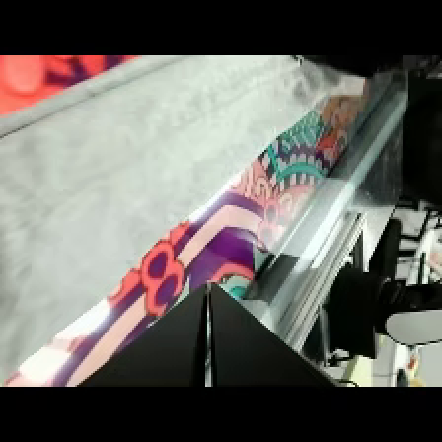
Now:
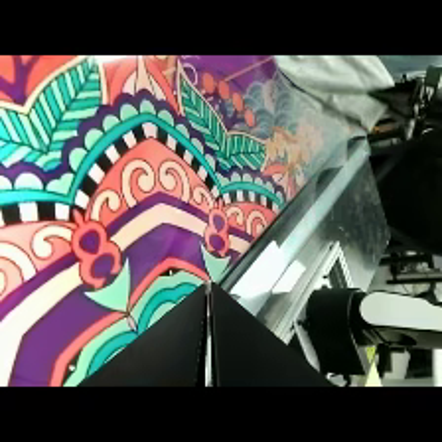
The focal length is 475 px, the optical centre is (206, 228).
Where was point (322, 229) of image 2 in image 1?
[353, 198]
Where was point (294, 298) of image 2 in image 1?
[321, 279]
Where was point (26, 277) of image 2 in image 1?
[99, 321]
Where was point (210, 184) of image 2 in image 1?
[270, 172]
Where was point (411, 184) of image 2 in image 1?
[423, 127]
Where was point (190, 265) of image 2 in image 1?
[242, 266]
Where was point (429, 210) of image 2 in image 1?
[434, 157]
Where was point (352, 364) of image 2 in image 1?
[365, 345]
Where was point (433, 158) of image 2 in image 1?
out of view
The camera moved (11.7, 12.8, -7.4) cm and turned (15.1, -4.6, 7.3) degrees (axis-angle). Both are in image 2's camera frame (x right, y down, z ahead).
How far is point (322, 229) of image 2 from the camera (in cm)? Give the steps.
In image 1: (353, 198)
Lens distortion: small
With the camera's turn undone = (353, 198) rotated by (-15.1, 4.6, -7.3) degrees = (401, 303)
Shift in x = 401 - 322 = 79 px
Pixels from centre = 401 - 206 = 195 px
Depth = (focal length · move right - pixels from centre · move ahead) / shift = (475 · 11.7 - 195 · (-7.4)) / 79 = (5557.5 - (-1443)) / 79 = 7000.5 / 79 = 88.6 cm
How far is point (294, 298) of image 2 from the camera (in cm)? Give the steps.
In image 1: (321, 279)
Lens distortion: small
With the camera's turn undone = (321, 279) rotated by (-15.1, 4.6, -7.3) degrees = (386, 396)
Shift in y = 396 - 298 = 98 px
Pixels from centre = 396 - 228 = 168 px
Depth = (focal length · move down - pixels from centre · move ahead) / shift = (475 · 12.8 - 168 · (-7.4)) / 98 = (6080 - (-1243.2)) / 98 = 7323.2 / 98 = 74.7 cm
